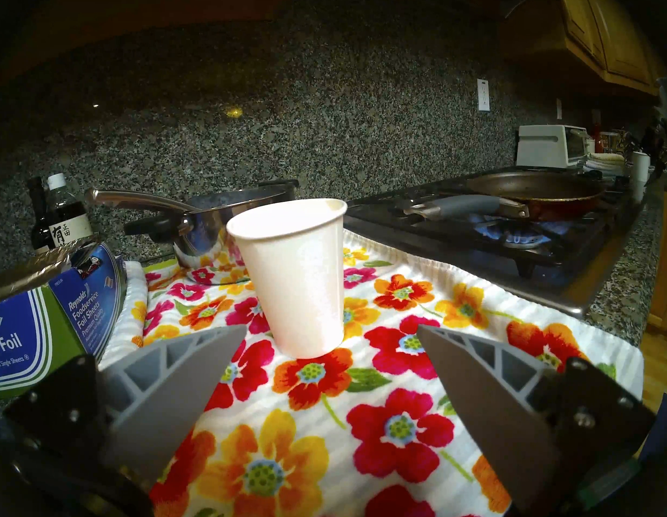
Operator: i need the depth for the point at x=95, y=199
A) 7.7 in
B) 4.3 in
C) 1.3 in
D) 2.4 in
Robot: A
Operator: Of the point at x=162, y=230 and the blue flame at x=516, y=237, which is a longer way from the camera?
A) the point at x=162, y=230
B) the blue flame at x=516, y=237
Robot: B
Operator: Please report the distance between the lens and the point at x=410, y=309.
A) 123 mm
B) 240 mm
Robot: B
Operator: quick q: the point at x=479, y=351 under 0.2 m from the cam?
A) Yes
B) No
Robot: A
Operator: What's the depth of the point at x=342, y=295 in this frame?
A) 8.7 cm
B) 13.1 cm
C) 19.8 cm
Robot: C
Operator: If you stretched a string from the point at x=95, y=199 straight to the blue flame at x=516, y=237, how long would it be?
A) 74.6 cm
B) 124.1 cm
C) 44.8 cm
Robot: C
